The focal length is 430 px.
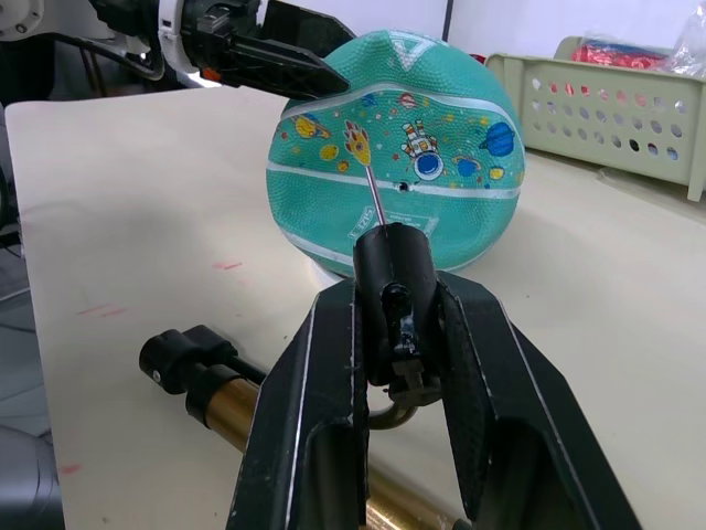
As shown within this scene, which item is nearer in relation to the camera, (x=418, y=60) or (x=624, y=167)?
(x=418, y=60)

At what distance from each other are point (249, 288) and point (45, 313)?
13.3cm

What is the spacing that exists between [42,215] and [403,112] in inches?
12.88

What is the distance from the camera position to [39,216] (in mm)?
374

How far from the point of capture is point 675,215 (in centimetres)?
43.0

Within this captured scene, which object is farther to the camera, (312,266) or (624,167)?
(624,167)

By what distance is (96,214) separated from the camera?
381 mm

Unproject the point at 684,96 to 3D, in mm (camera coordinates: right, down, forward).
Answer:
(321, -161, 412)

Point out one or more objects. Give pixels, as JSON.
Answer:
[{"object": "thin metal needle", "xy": [375, 199]}]

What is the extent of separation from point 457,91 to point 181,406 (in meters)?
0.229

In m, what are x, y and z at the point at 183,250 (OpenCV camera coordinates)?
(-0.136, -0.010, 0.345)

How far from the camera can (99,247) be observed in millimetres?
342

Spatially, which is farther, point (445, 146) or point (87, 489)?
point (445, 146)

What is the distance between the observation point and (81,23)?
265mm

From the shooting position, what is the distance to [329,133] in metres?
0.277

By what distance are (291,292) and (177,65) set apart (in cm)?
16.2

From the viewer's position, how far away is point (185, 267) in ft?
1.074

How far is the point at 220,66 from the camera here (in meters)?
0.257
